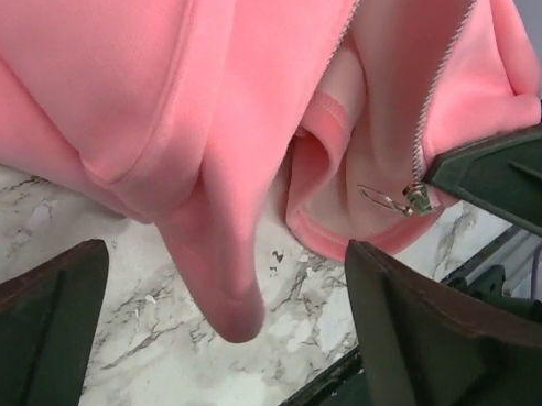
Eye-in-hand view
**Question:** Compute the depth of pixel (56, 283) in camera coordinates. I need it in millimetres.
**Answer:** 104 millimetres.

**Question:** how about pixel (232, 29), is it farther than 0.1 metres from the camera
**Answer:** Yes.

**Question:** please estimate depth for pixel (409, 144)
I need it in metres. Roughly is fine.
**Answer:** 0.21 metres.

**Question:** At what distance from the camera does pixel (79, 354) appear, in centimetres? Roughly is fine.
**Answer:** 12 centimetres.

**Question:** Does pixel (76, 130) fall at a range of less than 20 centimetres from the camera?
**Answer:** Yes.

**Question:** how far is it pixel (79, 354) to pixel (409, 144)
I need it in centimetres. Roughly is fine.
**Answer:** 17 centimetres.

